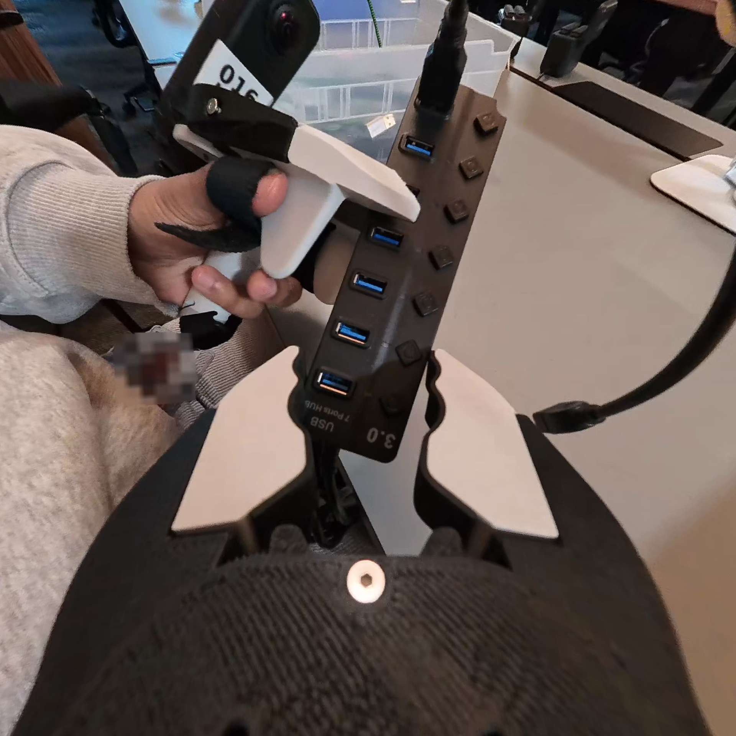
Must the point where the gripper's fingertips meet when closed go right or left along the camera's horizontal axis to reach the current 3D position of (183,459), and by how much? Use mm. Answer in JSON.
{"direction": "left", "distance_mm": 45}

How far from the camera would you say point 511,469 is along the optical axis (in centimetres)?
7.5

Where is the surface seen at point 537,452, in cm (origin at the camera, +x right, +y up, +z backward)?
(4.4, -2.2, -8.0)

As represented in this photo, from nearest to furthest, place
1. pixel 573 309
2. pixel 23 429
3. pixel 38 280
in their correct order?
pixel 23 429
pixel 38 280
pixel 573 309

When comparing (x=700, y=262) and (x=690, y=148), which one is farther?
(x=690, y=148)

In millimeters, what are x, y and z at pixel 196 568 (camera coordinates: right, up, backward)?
(-31, -36, -55)

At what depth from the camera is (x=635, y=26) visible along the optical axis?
1.30m

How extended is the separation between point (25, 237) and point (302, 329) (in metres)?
0.16

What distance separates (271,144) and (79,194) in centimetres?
12.1

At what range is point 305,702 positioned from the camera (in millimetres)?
39

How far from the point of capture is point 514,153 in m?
0.41

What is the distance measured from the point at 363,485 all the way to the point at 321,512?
0.126 feet

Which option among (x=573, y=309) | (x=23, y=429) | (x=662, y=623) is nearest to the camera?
(x=662, y=623)

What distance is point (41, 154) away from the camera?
0.17 m

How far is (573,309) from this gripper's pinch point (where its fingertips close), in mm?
217

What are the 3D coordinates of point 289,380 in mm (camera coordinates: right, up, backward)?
(-27, -4, -105)

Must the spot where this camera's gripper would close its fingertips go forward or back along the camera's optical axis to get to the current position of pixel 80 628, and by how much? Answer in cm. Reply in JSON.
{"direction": "back", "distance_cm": 9.8}

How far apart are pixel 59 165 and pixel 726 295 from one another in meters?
0.28

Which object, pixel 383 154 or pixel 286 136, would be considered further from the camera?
pixel 383 154

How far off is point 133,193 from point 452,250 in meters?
0.17

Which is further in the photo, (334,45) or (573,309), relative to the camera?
(334,45)

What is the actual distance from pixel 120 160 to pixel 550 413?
213.8cm

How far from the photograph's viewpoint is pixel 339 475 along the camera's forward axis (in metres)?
0.18

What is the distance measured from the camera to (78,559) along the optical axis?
4.69 inches

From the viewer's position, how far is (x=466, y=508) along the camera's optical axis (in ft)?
0.22

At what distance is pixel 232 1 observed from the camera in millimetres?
155

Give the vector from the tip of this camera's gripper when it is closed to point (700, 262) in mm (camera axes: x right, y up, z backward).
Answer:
(331, 98, -161)
